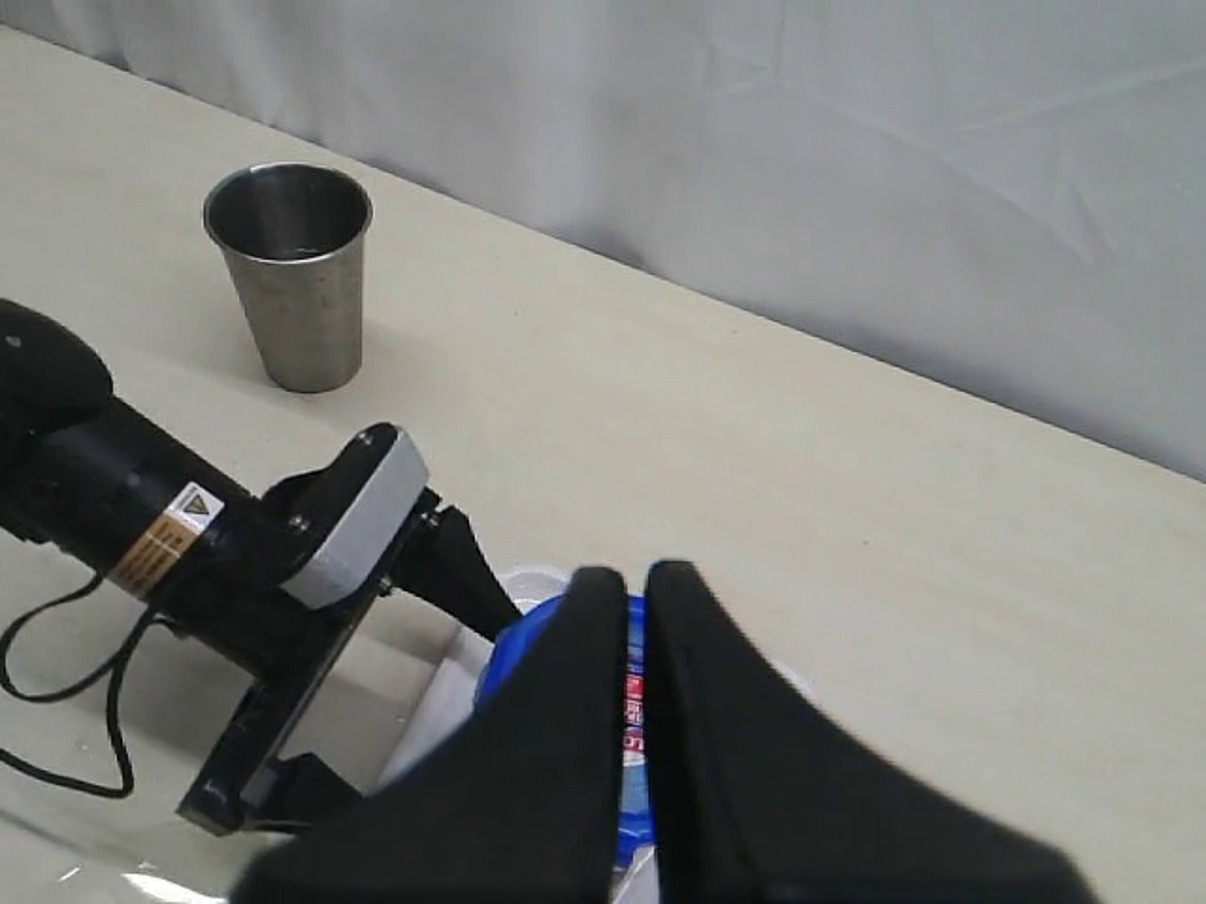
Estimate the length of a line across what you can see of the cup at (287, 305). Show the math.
True size ≈ 14.0 cm
Edges: (287, 162), (287, 388)
Apparent size = 388 − 162 = 226 px
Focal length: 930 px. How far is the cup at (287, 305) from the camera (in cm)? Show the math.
Depth = focal length × true size ÷ apparent size = 930 × 14.0 ÷ 226 = 57.6 cm
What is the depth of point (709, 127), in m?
0.65
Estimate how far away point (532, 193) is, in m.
0.74
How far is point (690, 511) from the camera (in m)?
0.60
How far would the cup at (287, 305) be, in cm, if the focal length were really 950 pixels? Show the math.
Depth = focal length × true size ÷ apparent size = 950 × 14.0 ÷ 226 = 58.8 cm
